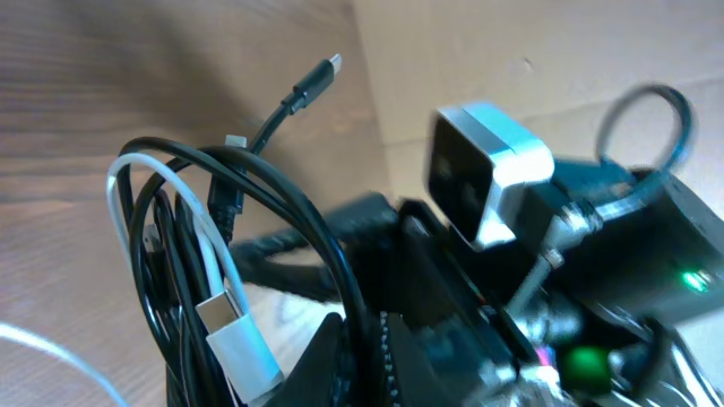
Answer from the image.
### Need the closer of the spot at pixel (324, 118) and the spot at pixel (173, 132) to the camera.
the spot at pixel (173, 132)

### Determine whether the spot at pixel (545, 224) is positioned at a distance of less than 50 mm from the camera.
no

### Relative to the spot at pixel (483, 152), how far back does the spot at pixel (398, 273) sit?
53 mm

### Judging from the image, how far is the spot at pixel (483, 152) from the spot at pixel (324, 118)?
582 mm

